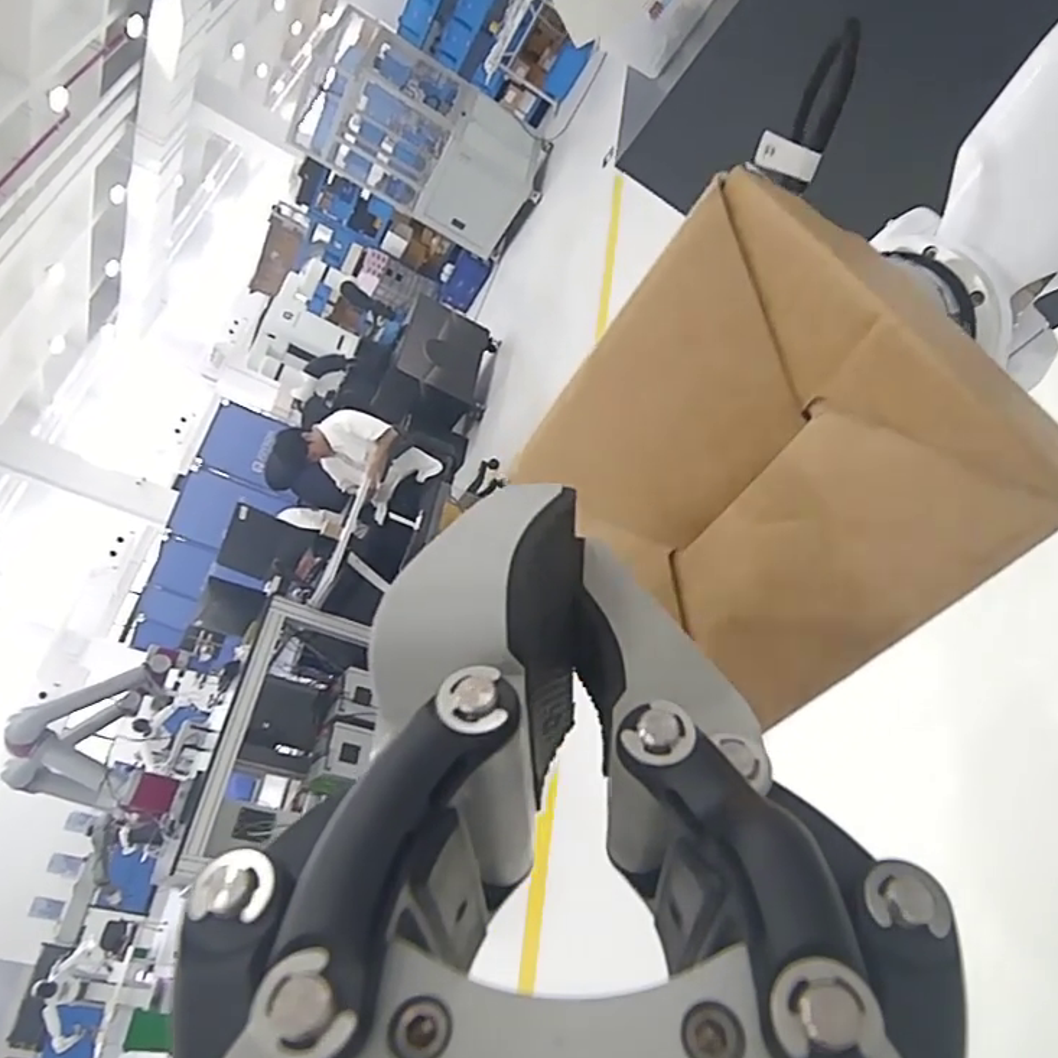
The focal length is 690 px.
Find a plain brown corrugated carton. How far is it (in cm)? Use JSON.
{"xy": [791, 445], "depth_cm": 12.7}
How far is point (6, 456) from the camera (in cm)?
644.6
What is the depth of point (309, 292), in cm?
476.3
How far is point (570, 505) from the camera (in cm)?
11.3
